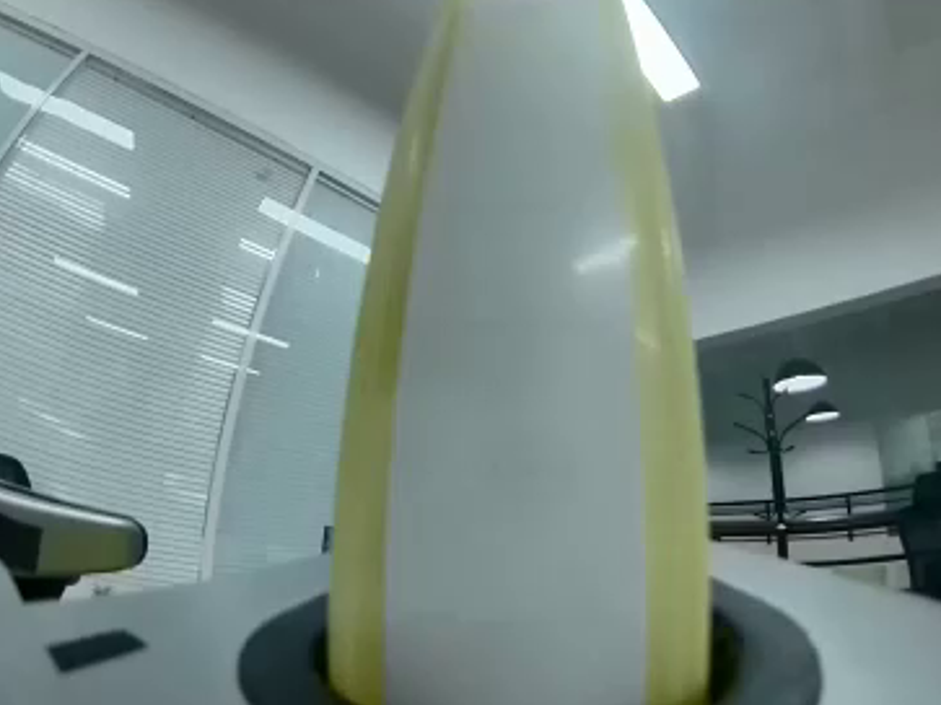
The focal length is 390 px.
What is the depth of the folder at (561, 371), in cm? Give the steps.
Physical size ≈ 6.2 cm
Endpoints: (351, 371), (696, 371)
Apparent size = 696 - 351 = 345 px
Depth = focal length × physical size / apparent size = 390 × 6.2 / 345 = 7.0 cm
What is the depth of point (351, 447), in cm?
6.2
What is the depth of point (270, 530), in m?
1.091
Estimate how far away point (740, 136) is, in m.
2.626
